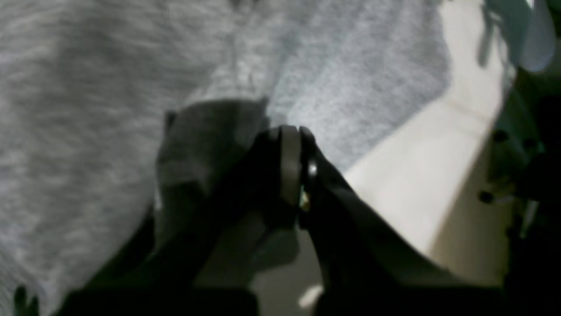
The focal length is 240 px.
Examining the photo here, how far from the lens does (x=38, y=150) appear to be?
0.290 feet

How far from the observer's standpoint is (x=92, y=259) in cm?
9.5

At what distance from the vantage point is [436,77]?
0.169m

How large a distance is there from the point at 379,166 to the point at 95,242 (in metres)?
0.157

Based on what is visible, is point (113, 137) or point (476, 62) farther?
point (476, 62)

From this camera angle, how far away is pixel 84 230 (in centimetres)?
9.4

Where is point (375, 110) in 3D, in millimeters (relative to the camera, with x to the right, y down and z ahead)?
(58, -32, 152)

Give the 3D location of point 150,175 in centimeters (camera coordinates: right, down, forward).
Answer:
(-5.8, 0.7, 10.2)

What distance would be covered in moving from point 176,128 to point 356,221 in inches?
3.29

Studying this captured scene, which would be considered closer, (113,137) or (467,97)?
(113,137)

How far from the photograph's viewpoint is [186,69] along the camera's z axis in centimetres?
10.8

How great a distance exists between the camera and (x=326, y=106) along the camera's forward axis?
14.0 cm

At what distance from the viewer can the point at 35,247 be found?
3.46 inches

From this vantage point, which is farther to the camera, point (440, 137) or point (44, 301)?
point (440, 137)

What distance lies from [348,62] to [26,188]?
16.1 cm

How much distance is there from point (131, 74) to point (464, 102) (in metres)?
0.233

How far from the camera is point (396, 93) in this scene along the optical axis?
0.156m
